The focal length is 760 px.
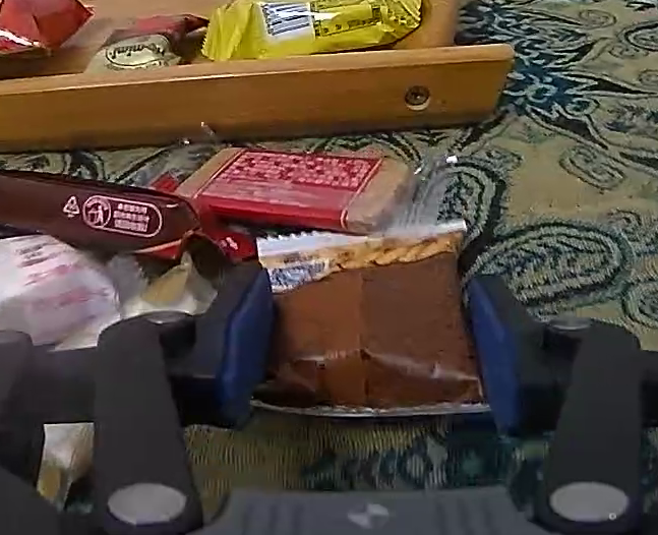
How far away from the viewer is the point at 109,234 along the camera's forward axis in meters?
0.19

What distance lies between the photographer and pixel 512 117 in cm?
25.3

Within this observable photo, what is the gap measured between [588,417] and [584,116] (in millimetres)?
196

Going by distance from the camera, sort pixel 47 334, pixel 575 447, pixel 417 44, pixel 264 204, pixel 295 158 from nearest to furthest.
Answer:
1. pixel 575 447
2. pixel 47 334
3. pixel 264 204
4. pixel 295 158
5. pixel 417 44

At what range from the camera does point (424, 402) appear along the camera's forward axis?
128 millimetres

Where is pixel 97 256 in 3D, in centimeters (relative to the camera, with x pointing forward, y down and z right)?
(19.1, -0.1, -6.0)

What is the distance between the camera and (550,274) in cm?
19.2

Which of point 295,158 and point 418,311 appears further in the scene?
point 295,158

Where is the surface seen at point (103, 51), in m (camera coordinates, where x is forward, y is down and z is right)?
(0.279, -0.081, -0.089)

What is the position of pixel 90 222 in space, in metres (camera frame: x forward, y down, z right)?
(0.191, -0.010, -0.062)

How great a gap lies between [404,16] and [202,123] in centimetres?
8.3

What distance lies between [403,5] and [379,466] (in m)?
0.18

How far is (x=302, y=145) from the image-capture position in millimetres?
251

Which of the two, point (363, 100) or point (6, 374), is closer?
point (6, 374)

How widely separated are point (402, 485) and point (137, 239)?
0.09 metres

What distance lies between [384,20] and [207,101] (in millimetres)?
70

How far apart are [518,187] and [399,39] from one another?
0.08 m

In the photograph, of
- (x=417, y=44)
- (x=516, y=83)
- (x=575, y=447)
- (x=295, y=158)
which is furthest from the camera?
(x=516, y=83)

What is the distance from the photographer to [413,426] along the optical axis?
6.41 inches

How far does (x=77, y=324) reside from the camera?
182 millimetres

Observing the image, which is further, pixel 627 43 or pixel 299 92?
pixel 627 43

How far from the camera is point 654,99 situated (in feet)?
0.83

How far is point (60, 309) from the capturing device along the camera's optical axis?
0.18 meters
